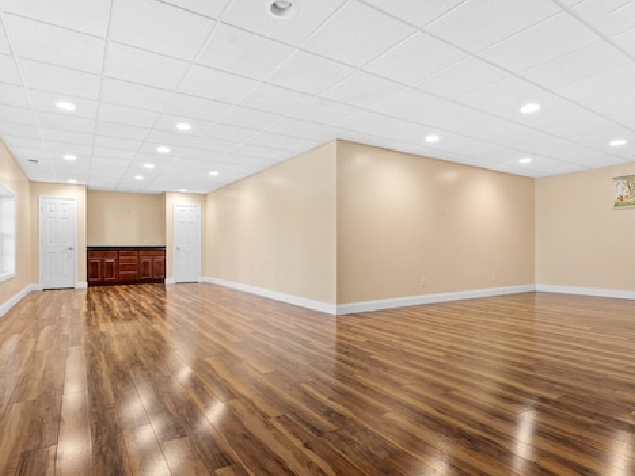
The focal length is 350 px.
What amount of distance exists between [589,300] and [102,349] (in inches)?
331

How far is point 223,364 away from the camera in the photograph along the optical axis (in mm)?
2990

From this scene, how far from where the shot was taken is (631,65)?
360 cm

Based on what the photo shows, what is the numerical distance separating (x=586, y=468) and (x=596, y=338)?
123 inches

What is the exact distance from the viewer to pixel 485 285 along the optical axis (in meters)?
7.81

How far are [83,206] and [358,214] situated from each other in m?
7.45

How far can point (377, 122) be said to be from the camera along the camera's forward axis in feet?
16.1

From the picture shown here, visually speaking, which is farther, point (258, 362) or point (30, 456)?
point (258, 362)

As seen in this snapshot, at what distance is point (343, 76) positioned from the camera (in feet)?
11.7

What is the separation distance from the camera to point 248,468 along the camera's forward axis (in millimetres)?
1546

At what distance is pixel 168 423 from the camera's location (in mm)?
1912

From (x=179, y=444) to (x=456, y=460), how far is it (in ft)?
4.43

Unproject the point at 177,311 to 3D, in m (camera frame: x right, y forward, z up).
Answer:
(-2.29, 5.50, -1.19)

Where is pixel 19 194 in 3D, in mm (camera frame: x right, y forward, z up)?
(-5971, 6607, 868)

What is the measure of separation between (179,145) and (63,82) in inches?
90.8

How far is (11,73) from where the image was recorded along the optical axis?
10.4 feet

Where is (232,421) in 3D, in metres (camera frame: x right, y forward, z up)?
(-0.50, 1.98, -1.06)

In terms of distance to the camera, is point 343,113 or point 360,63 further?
point 343,113

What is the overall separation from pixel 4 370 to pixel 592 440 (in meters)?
4.05

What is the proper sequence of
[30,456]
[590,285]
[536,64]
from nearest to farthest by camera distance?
[30,456] → [536,64] → [590,285]

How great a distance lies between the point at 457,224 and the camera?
24.1ft

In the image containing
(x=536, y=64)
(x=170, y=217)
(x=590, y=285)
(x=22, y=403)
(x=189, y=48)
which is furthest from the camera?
(x=170, y=217)

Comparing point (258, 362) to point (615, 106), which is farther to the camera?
point (615, 106)
